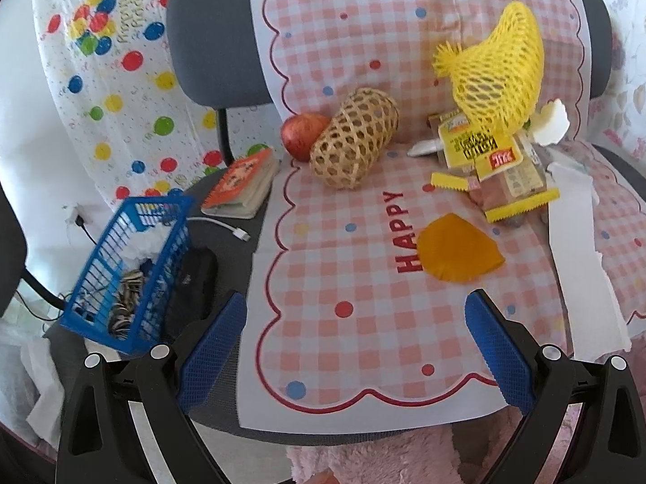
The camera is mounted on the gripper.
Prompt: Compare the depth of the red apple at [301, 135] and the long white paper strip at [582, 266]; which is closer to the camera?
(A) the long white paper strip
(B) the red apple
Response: A

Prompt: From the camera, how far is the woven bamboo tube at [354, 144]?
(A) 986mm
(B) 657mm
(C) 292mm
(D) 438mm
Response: C

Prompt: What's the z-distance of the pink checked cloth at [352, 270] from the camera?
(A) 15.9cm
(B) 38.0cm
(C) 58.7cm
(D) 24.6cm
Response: D

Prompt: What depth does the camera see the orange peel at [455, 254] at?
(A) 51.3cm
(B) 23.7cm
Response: B

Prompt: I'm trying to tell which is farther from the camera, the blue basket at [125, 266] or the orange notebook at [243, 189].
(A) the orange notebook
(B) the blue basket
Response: A

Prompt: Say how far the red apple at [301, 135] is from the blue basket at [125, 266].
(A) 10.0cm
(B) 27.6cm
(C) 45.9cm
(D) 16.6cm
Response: B

